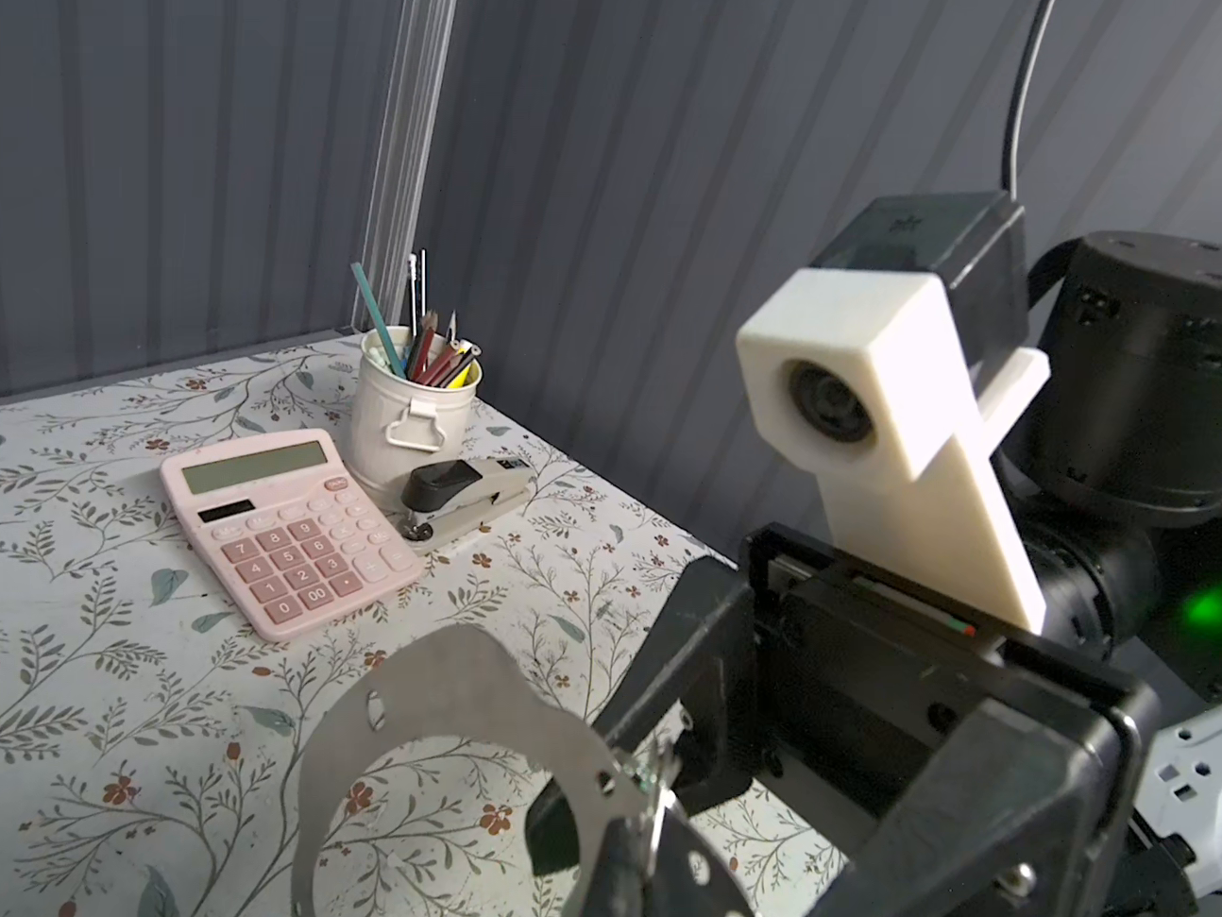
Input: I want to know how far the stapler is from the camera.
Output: 50.5 cm.
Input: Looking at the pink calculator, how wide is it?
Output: 11.4 cm.
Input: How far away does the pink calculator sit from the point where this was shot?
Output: 44.1 cm.
